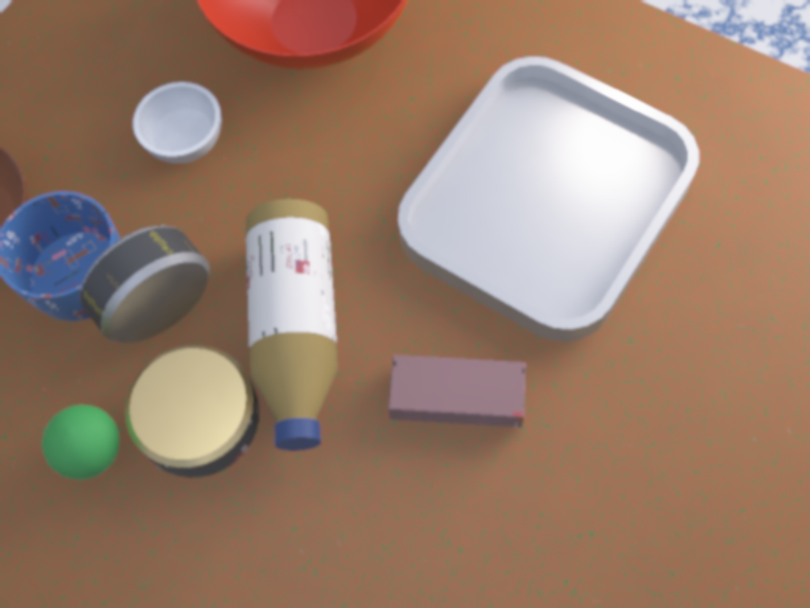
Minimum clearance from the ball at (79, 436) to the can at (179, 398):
8 millimetres
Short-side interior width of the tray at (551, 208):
154 millimetres
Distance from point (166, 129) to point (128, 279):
185 millimetres
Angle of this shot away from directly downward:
24 degrees
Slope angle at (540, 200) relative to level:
0 degrees
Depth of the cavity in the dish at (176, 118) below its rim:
20 millimetres
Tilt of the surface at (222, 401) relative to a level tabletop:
0 degrees
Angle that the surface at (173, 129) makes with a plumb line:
90 degrees
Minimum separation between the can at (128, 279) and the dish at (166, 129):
78 millimetres
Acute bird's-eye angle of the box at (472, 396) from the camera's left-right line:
4 degrees
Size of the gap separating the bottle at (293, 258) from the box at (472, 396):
36 millimetres
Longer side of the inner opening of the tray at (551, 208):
180 millimetres
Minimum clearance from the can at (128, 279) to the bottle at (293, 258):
26 millimetres
